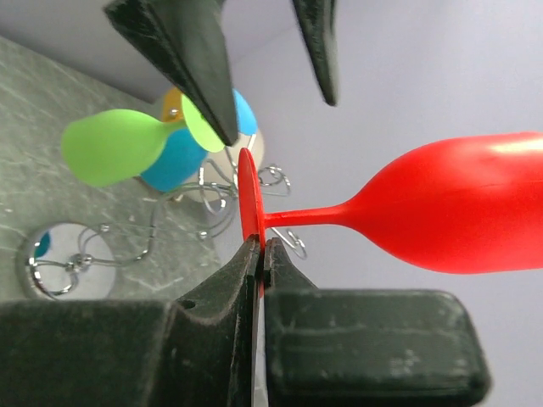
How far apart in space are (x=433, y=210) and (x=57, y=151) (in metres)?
0.610

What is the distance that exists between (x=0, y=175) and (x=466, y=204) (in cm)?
57.1

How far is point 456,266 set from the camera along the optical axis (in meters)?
0.175

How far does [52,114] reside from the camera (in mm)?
583

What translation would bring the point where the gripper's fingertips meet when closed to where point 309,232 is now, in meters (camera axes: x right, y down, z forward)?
(0.078, 0.059, 0.651)

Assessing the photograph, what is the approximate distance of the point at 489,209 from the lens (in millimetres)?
158

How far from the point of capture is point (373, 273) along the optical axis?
2.432 ft

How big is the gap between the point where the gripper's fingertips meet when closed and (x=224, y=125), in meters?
0.062

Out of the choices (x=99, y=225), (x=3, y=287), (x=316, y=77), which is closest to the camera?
(x=316, y=77)

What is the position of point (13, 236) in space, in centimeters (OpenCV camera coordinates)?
(-35.9, 4.8, 44.9)

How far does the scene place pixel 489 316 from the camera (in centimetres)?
65.4

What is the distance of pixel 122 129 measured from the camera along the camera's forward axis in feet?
1.153

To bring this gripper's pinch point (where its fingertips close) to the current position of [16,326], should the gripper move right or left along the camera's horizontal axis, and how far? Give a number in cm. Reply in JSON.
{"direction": "left", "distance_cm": 2.2}

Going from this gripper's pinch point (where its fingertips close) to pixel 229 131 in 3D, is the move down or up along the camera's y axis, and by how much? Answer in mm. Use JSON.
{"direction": "up", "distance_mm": 53}

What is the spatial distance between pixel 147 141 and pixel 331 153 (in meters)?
0.510

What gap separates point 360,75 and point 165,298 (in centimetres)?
64.5

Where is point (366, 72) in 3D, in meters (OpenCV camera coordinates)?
(0.204, -0.295, 0.762)

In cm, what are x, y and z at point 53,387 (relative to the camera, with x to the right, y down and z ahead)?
(-2.0, 1.6, 2.9)

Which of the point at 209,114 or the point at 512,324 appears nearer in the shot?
the point at 209,114

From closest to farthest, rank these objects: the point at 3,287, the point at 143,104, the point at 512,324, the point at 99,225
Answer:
the point at 3,287 < the point at 99,225 < the point at 512,324 < the point at 143,104

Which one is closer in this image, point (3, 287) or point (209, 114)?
point (209, 114)

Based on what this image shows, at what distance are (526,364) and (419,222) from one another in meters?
0.681

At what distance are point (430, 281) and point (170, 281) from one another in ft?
1.784

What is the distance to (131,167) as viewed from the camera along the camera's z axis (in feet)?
1.206

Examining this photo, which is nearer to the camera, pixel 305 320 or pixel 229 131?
pixel 305 320

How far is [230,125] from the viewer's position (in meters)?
0.171

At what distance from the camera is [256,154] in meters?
0.745
